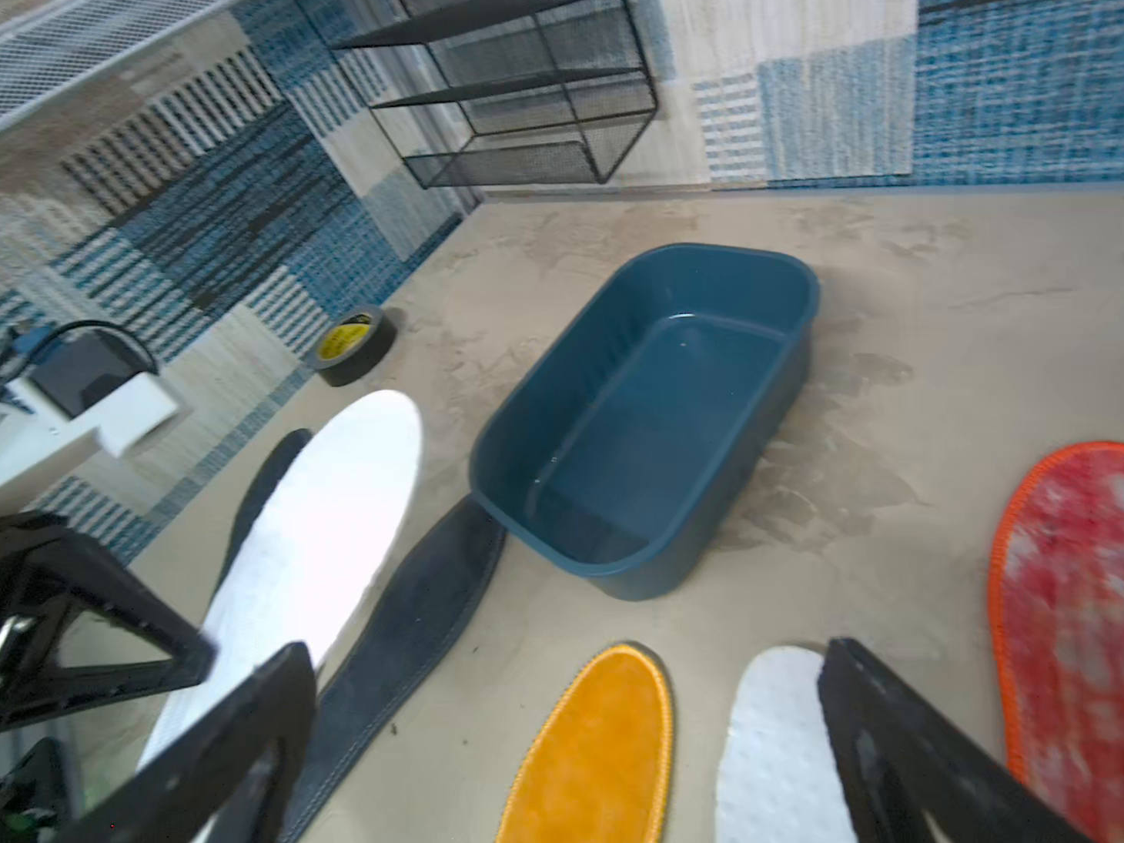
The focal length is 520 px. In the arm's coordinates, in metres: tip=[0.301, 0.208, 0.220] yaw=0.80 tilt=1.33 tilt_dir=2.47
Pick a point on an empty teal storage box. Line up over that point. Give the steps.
Empty teal storage box: pixel (647, 418)
Where the gripper would land: below the picture
Offset right in the picture ≈ -0.018 m
Offset up in the picture ≈ 0.243 m
Picture right, in the arm's axes = (cos(yaw), sin(yaw)) = (cos(0.80), sin(0.80)) = (0.697, 0.717)
Picture up, in the arm's axes = (-sin(yaw), cos(yaw)) = (-0.717, 0.697)
Move = offset right * picture right + offset up * picture up = -0.018 * (0.697, 0.717) + 0.243 * (-0.717, 0.697) = (-0.187, 0.156) m
Target = tip + move = (0.301, 0.208) + (-0.187, 0.156) = (0.114, 0.364) m
Length of the move = sqrt((-0.187)^2 + 0.156^2) = 0.244 m
Lined up before the move (within 0.02 m)? 0.244 >= 0.02, so no
